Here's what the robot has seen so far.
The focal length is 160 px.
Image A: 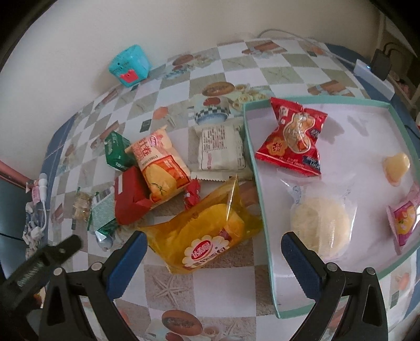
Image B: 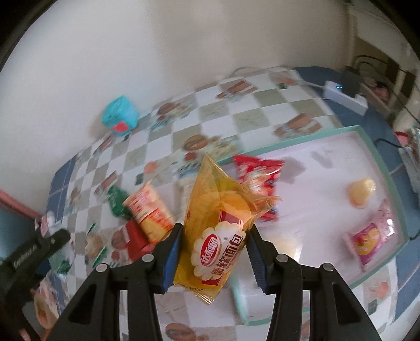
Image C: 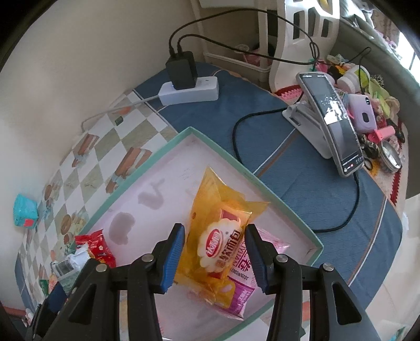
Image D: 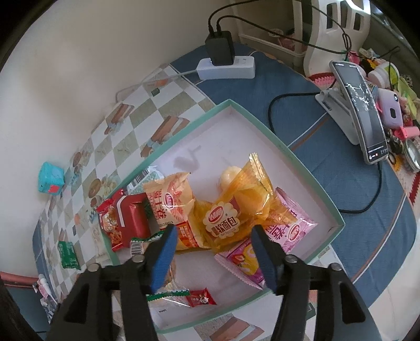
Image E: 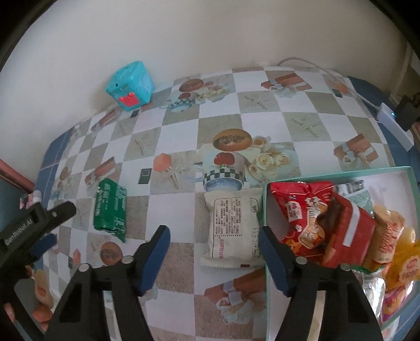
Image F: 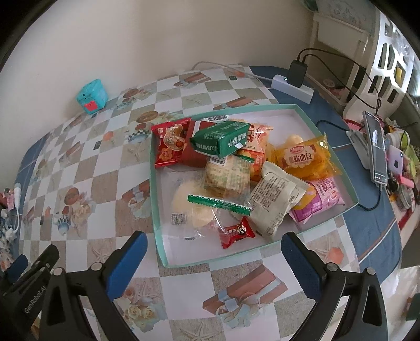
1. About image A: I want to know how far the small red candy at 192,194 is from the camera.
155 mm
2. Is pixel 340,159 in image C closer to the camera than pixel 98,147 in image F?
Yes
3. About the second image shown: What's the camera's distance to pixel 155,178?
295 mm
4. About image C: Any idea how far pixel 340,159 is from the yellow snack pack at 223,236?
190 mm
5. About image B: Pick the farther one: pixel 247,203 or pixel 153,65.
Pixel 153,65
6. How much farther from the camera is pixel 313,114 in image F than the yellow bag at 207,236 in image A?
183 mm
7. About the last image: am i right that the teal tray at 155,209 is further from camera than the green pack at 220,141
Yes
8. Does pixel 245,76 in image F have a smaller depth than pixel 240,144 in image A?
No
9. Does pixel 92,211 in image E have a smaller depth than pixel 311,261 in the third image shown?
No
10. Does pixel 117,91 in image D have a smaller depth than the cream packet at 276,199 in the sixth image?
No
